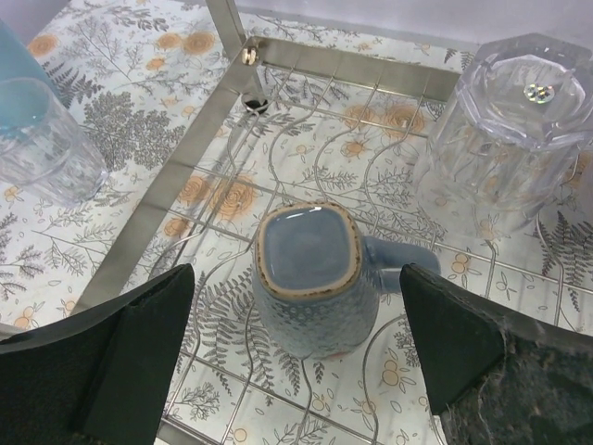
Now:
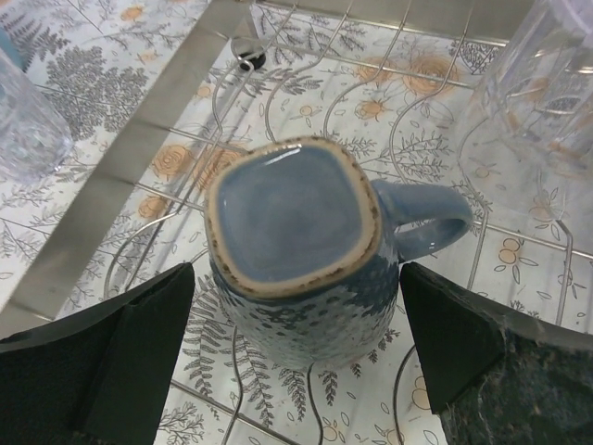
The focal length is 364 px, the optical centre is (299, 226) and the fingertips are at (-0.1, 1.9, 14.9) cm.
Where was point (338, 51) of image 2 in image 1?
[328, 100]
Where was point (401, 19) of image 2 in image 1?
[375, 82]
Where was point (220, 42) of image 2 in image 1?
[233, 96]
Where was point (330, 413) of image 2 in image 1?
[318, 389]
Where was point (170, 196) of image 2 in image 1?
[191, 218]
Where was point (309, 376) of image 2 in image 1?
[303, 362]
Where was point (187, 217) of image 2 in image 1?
[204, 236]
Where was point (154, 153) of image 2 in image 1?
[182, 186]
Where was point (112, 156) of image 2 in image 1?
[152, 189]
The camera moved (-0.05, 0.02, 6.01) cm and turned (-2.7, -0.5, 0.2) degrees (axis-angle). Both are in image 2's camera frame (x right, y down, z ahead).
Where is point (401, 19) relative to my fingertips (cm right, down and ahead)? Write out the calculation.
In image 1: (375, 82)
Lens distortion: small
Without the rotation = (375, 82) rotated by (2.7, 0.5, -0.2) degrees = (379, 61)
Shift in y = 61 - 19 = 42 px
Pixels from centre = 61 - 226 = -165 px
Depth = (focal length * move down - pixels from centre * move ahead) / shift = (364 * 0.02 - (-165) * 6.01) / 42 = (7.28 - (-991.65)) / 42 = 998.93 / 42 = 23.8 cm
Right of the camera ~ 6.7 cm
Down from the camera ~ -13.8 cm
Offset = (right, down, depth) - fingertips = (6.7, -13.8, 23.8) - (-0.1, 1.9, 14.9) = (6.8, -15.7, 8.9) cm
Between the fingers? no
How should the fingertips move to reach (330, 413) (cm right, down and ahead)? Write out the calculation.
In image 1: (318, 389)
Lens distortion: small
Without the rotation = (318, 389) rotated by (2.7, 0.5, -0.2) degrees = (321, 369)
Shift in y = 369 - 413 = -44 px
Pixels from centre = 369 - 226 = 143 px
Depth = (focal length * move down - pixels from centre * move ahead) / shift = (364 * 0.02 - 143 * 6.01) / (-44) = (7.28 - 859.43) / (-44) = -852.15 / (-44) = 19.4 cm
Right of the camera = (x - centre x) * depth / focal length = (330 - 299) * 19.4 / 364 = 1.7 cm
Down from the camera = (y - centre y) * depth / focal length = (413 - 226) * 19.4 / 364 = 10.0 cm
Offset = (right, down, depth) - fingertips = (1.7, 10.0, 19.4) - (-0.1, 1.9, 14.9) = (1.8, 8.1, 4.5) cm
Between the fingers? no
